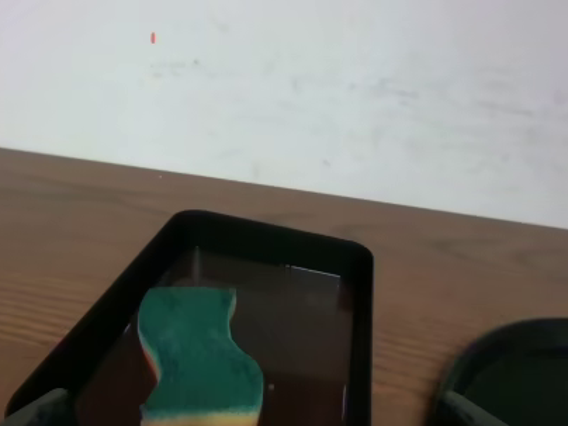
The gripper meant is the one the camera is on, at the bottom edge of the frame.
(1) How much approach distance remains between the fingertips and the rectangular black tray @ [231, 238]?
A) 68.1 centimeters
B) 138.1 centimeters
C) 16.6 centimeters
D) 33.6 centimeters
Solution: D) 33.6 centimeters
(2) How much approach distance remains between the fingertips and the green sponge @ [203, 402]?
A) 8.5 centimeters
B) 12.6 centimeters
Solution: B) 12.6 centimeters
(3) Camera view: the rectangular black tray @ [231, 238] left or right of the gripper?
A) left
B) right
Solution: A) left
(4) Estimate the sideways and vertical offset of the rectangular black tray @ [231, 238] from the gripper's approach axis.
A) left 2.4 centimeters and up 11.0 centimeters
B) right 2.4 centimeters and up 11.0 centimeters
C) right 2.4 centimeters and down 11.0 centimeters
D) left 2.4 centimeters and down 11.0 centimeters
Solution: D) left 2.4 centimeters and down 11.0 centimeters
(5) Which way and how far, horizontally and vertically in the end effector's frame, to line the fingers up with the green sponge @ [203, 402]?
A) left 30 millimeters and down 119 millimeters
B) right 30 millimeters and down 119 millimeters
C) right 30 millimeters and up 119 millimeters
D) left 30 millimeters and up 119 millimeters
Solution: A) left 30 millimeters and down 119 millimeters
